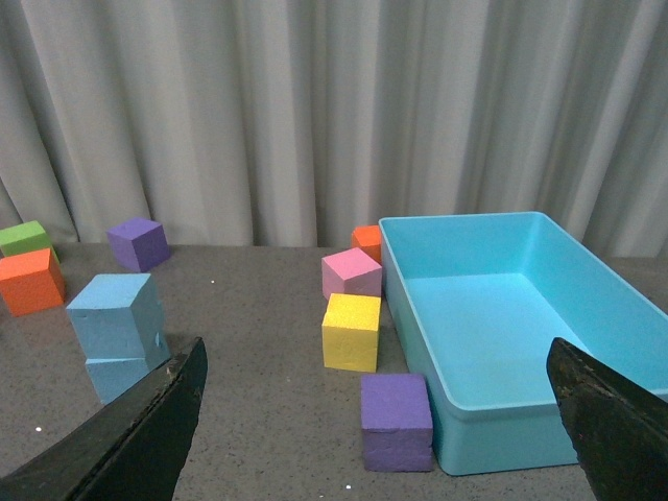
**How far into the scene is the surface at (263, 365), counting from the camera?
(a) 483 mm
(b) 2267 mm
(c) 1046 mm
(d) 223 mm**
a

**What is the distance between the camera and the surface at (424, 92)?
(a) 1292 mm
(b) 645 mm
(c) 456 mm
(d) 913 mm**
b

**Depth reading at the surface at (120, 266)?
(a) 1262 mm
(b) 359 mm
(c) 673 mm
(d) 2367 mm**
c

